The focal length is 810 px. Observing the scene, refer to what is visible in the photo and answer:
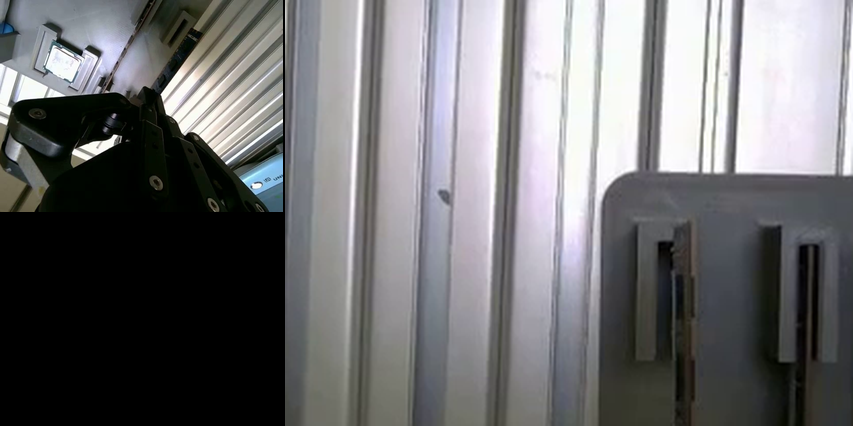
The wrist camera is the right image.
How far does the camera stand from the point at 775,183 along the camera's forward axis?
225mm

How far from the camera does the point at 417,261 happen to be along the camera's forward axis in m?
0.234

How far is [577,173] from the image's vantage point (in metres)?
0.234

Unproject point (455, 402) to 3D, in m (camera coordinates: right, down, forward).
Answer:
(-0.032, 0.055, 0.231)

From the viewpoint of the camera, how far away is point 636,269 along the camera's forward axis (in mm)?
225

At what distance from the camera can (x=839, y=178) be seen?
8.84 inches

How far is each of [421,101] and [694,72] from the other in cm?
7.8

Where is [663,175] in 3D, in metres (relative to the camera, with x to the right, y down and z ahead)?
(0.027, -0.010, 0.228)

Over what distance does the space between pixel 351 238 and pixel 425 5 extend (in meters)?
0.070

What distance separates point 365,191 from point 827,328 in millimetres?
134

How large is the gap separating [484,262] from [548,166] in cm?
3.3

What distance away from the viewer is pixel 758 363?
8.73 inches

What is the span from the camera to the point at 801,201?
0.736 feet

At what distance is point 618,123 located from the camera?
23.5 centimetres

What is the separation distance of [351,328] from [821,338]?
0.430 feet

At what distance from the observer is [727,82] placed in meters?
0.235

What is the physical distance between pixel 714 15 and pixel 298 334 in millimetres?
151

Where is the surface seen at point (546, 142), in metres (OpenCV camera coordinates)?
(-0.006, -0.020, 0.235)
